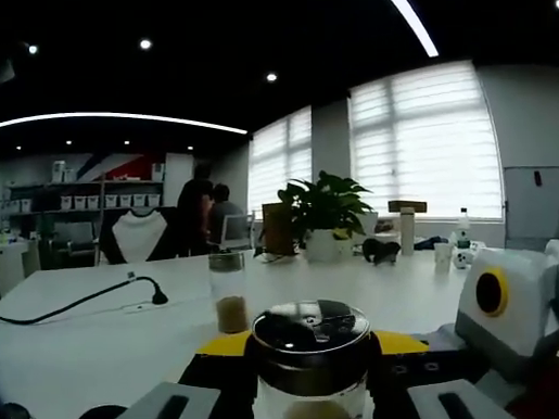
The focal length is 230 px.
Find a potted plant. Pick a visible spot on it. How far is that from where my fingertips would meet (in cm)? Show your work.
Where the fingertips would meet: pixel (310, 321), depth ~ 12.4 cm
Potted plant: pixel (327, 205), depth ~ 88.8 cm
Forward = object depth - fingertip depth = 88.8 - 12.4 = 76.4 cm
Right of the fingertips ~ 5.2 cm
Down from the fingertips ~ -15.8 cm
Straight-line distance = sqrt(forward**2 + right**2 + down**2) = sqrt(76.4**2 + 5.2**2 + (-15.8)**2) = 78.2 cm
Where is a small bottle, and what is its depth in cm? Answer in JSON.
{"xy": [226, 267], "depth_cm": 30.2}
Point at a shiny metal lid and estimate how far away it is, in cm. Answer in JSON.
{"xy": [305, 327], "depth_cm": 9.9}
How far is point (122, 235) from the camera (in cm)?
82.6
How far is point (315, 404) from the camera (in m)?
0.079
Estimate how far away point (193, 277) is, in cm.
62.6
